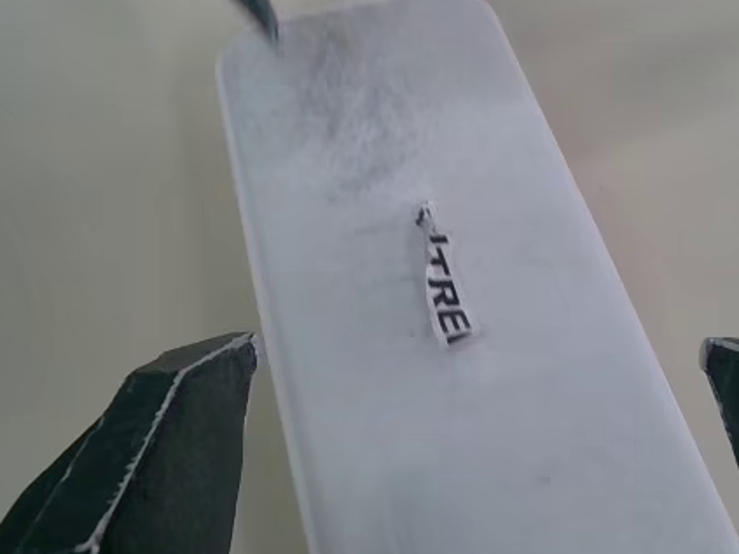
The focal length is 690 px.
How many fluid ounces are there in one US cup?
8 fluid ounces

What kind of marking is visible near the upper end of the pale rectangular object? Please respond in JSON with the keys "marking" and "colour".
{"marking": "smudges or scuffs", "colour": "grey"}

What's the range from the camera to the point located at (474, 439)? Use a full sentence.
The point located at (474, 439) is at a depth of 171 mm.

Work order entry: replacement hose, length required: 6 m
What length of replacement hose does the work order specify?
6 m

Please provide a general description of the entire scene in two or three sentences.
A pale, flat, rectangular object with rounded corners lies on a light beige surface, and a small torn scrap with printed lettering rests on it. Dark gripper fingers with pale, worn edges are visible at the left and right of the view, and another dark tip appears at the top.

